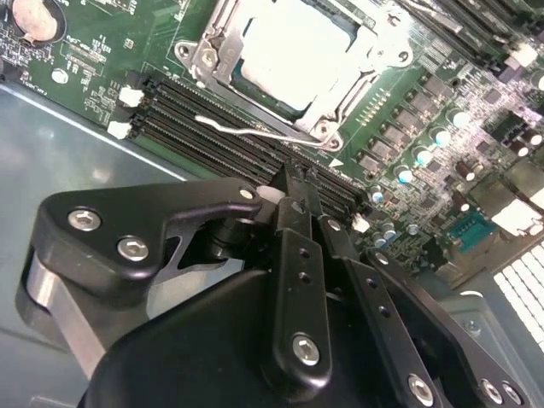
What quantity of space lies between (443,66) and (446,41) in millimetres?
12

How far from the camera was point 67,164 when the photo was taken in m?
0.195

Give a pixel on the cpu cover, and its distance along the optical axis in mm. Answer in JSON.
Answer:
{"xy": [362, 84], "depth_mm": 171}

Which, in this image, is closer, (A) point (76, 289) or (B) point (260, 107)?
(A) point (76, 289)

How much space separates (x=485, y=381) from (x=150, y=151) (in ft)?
0.612

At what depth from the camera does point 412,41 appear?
0.532 feet

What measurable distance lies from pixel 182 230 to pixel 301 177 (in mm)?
73

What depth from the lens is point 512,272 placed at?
18.9 centimetres

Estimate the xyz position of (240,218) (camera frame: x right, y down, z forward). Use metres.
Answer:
(-0.010, 0.004, 0.106)

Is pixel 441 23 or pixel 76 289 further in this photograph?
pixel 441 23

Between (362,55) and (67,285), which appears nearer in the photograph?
(67,285)

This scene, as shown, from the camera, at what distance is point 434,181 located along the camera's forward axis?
0.673 ft

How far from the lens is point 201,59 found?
0.165 metres

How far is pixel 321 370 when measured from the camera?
0.198ft

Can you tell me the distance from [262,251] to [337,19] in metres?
0.116

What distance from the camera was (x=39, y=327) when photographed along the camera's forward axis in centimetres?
7.7

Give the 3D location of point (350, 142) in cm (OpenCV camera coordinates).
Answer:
(4.5, -3.5, 19.3)

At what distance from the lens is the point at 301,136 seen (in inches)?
7.53
